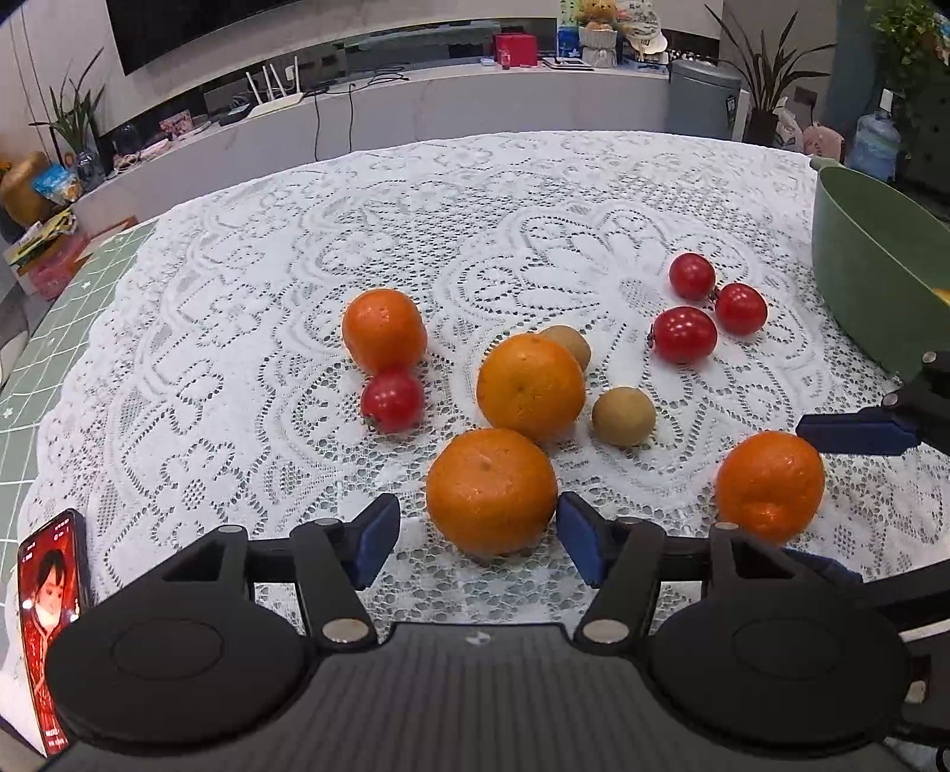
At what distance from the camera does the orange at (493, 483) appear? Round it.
Approx. 14cm
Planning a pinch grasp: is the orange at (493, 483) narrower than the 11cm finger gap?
Yes
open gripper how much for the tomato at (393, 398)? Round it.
Approx. 3cm
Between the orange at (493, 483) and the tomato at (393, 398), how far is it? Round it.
Approx. 7cm
